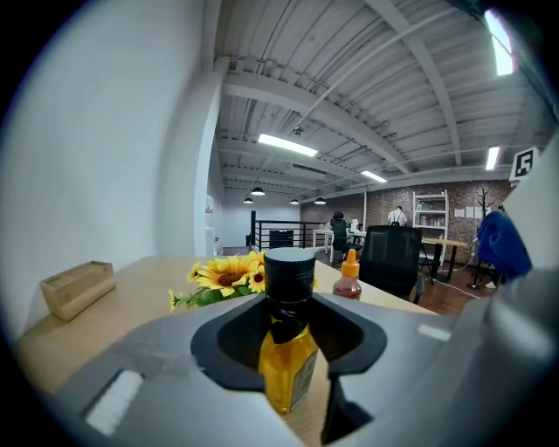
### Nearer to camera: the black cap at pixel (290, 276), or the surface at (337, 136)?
The black cap at pixel (290, 276).

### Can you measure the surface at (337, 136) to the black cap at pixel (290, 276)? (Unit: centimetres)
340.1 cm.

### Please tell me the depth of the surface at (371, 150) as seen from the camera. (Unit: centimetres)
276.7 cm.

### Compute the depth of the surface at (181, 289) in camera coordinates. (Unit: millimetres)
345 mm.

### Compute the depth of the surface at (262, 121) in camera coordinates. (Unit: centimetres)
224.6 cm.

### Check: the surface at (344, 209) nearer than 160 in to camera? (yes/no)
No.

